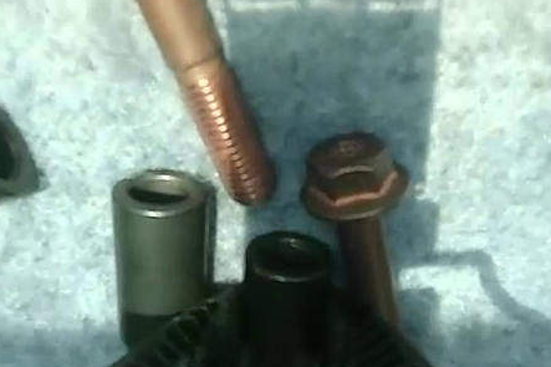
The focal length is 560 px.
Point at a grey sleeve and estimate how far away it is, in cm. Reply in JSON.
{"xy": [162, 238], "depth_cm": 10.1}
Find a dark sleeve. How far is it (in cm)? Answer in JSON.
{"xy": [284, 322], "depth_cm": 10.9}
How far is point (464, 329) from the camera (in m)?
0.132
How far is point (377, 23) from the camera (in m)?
0.098
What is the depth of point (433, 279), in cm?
12.5
